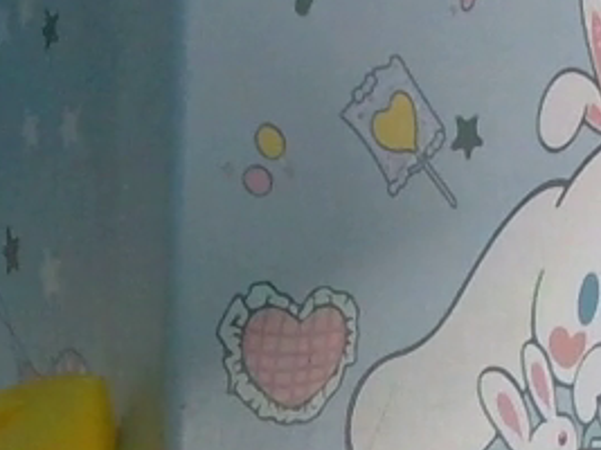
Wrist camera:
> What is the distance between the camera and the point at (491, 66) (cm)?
around 11.0 cm
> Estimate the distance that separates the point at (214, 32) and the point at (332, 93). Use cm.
around 1.6 cm
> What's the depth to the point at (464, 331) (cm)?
around 11.5 cm
